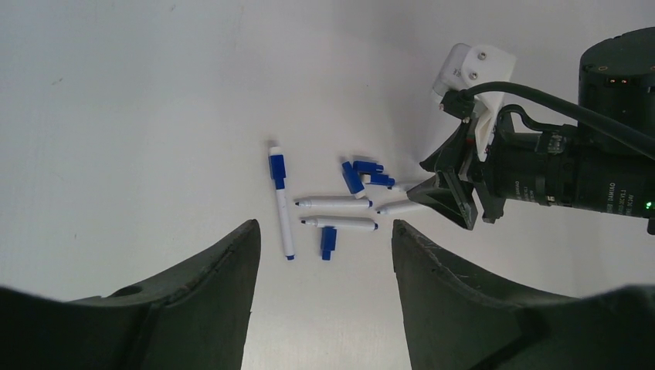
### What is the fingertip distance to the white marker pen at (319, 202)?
The gap between the jaw tips and the white marker pen at (319, 202) is about 19 cm.

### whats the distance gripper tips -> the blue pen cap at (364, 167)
The blue pen cap at (364, 167) sits 22 cm from the gripper's fingertips.

